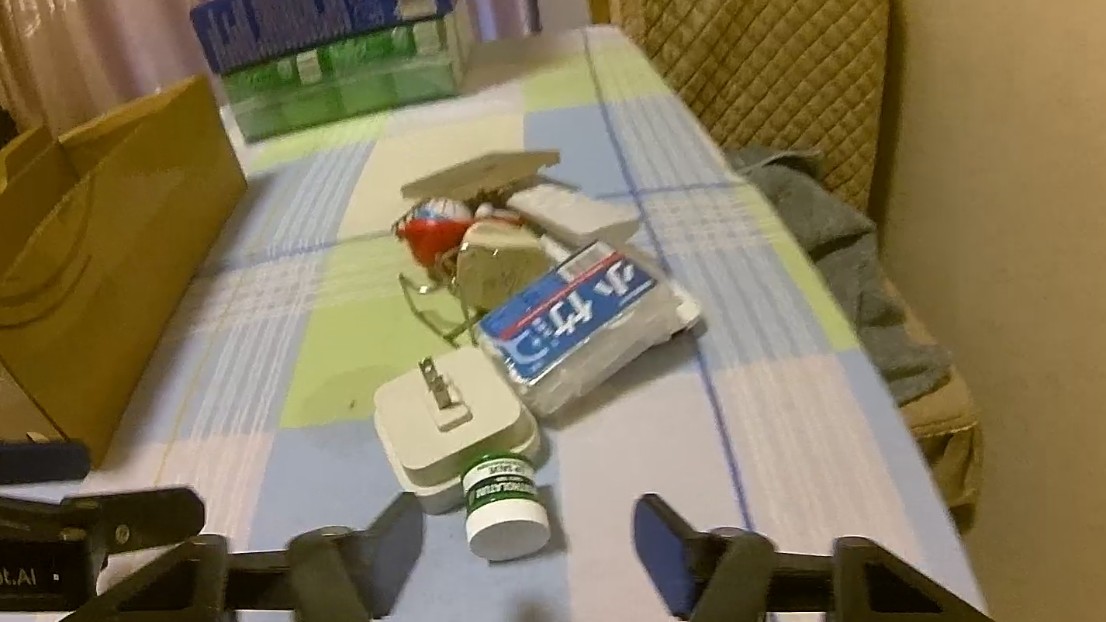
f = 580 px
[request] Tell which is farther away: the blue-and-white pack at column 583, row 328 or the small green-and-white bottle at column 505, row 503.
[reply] blue-and-white pack
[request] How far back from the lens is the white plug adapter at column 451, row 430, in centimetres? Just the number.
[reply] 23.9
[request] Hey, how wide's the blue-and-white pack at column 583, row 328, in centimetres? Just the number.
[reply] 8.4
